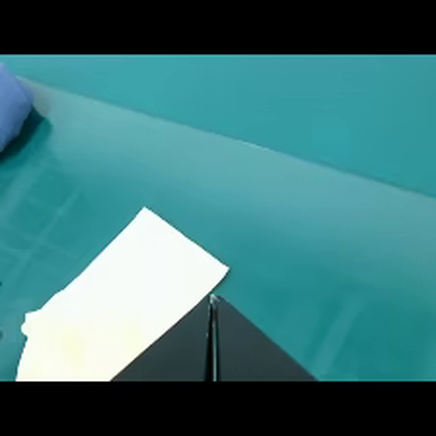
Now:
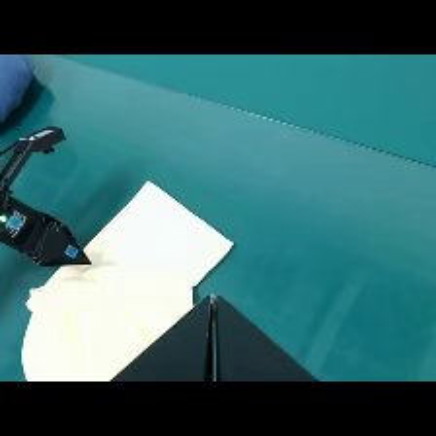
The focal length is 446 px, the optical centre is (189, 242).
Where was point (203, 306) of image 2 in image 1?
on the gripper
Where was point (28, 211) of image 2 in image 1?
moved
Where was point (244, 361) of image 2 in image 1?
on the gripper
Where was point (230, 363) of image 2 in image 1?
on the gripper
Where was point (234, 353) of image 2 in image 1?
on the gripper
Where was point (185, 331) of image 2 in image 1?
on the gripper
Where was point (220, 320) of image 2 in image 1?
on the gripper
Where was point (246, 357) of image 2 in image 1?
on the gripper
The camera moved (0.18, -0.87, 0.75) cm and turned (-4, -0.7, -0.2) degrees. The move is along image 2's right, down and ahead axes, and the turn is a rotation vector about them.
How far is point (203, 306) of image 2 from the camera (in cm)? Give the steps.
Same point in image 1: it moves with the camera, so can't triangulate
Estimated depth ~ 15.7 cm
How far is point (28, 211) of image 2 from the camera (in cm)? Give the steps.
Same point in image 1: it moved, so can't triangulate
Estimated depth ~ 60.1 cm
